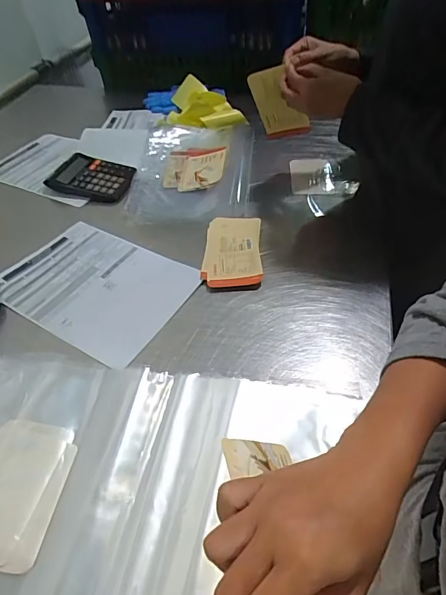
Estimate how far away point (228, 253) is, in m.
0.690
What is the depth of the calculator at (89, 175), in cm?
85.1
